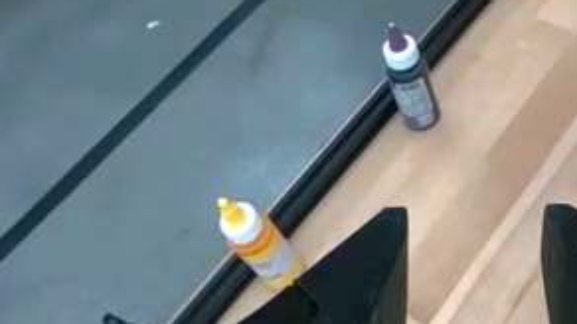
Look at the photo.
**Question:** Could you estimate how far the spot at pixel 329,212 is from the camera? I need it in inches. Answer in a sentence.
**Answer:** Relative to the camera, the spot at pixel 329,212 sits at a depth of 22.0 in.

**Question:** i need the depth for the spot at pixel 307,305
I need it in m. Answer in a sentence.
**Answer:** From where the picture was taken, the spot at pixel 307,305 is about 0.073 m away.

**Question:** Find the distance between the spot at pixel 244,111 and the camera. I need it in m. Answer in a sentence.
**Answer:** Looking through the camera, the spot at pixel 244,111 is about 1.914 m away.

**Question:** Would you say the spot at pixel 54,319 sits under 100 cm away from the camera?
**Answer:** No.

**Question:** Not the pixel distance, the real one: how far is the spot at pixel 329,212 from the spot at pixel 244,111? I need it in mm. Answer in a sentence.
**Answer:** Going straight from the spot at pixel 329,212 to the spot at pixel 244,111 covers 1377 mm.

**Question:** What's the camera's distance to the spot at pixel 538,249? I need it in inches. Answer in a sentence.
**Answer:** In camera coordinates, the spot at pixel 538,249 has a depth of 18.6 in.

